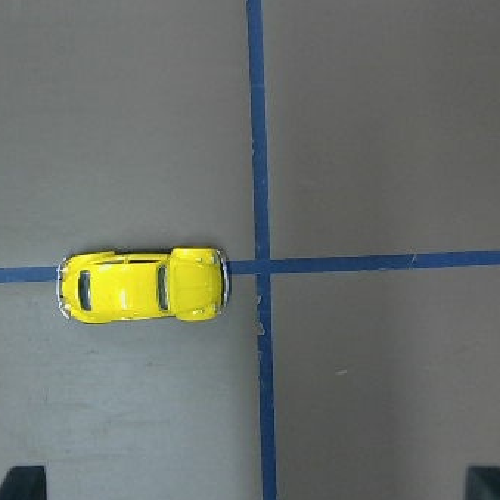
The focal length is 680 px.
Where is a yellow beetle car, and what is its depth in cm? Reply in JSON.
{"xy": [102, 286], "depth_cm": 44.0}
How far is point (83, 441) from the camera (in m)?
0.476
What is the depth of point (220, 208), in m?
0.465
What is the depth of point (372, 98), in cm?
45.7
